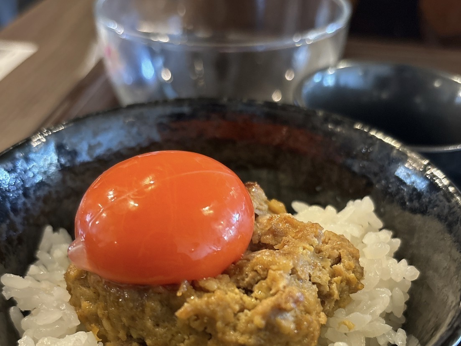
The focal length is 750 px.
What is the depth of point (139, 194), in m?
0.16
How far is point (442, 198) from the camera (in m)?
0.18
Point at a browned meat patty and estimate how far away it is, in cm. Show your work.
Pixel: (227, 305)
Endpoints: (102, 339), (362, 269)
Size in pixels = √((362 - 102)² + (339 - 269)²) = 269 px
True size ≈ 5.9 cm
Depth = focal length × true size / size in pixels = 750 × 5.9 / 269 = 16.4 cm
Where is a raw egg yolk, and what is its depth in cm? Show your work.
Pixel: (162, 219)
Endpoints: (75, 235), (251, 205)
Size in pixels = √((251 - 75)² + (235 - 205)²) = 179 px
True size ≈ 3.9 cm
Depth = focal length × true size / size in pixels = 750 × 3.9 / 179 = 16.3 cm
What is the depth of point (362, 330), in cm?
17.6
